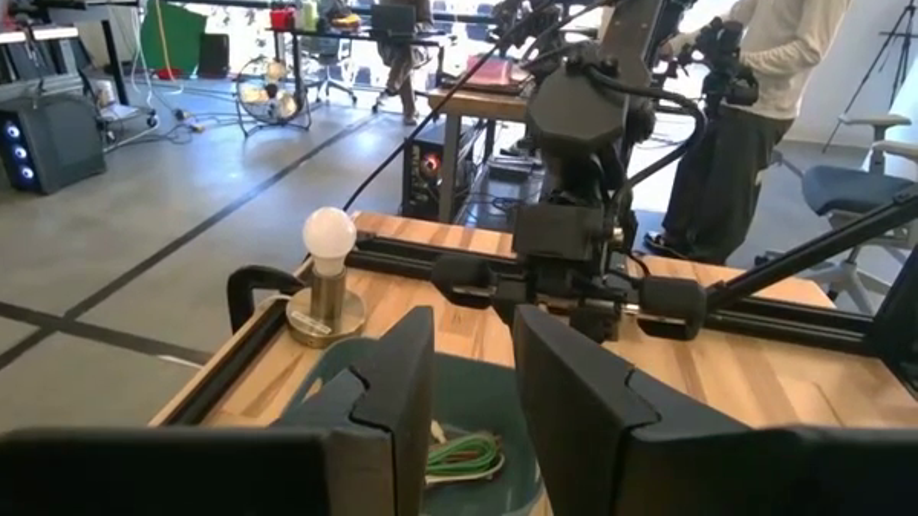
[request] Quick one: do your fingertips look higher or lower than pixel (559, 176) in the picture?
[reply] In the picture, the fingertips appear lower than pixel (559, 176).
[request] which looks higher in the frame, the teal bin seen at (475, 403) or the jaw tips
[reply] In the frame, the jaw tips appear higher than the teal bin seen at (475, 403).
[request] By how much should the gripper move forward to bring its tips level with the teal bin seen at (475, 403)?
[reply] 28.9 centimeters in the pointing direction.
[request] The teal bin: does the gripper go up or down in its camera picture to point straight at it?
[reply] Direction: down.
